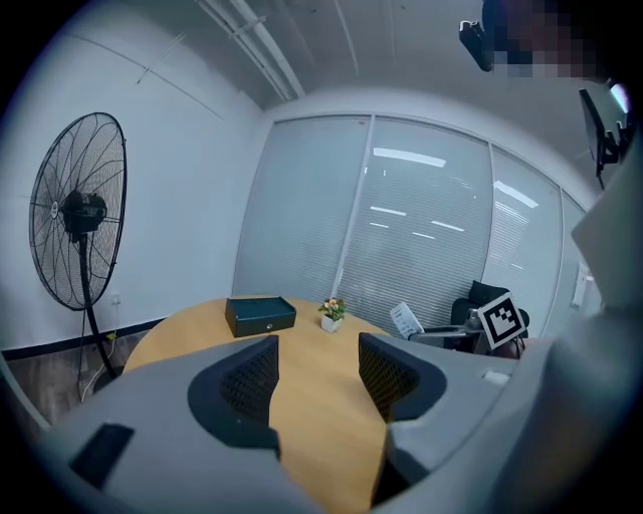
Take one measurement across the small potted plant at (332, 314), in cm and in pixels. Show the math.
True size ≈ 13.3 cm
Edges: (330, 299), (335, 329)
Size in pixels = √((335 − 330)² + (329 − 299)²) = 30 px
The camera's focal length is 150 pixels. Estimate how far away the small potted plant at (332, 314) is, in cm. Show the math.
Distance from the camera = focal length × true size / size in pixels = 150 × 13.3 / 30 = 66.5 cm
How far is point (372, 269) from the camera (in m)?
1.115
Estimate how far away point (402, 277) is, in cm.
104.5
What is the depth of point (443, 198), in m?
0.945
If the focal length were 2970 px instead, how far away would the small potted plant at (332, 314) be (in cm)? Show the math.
Distance from the camera = focal length × true size / size in pixels = 2970 × 13.3 / 30 = 1316.7 cm
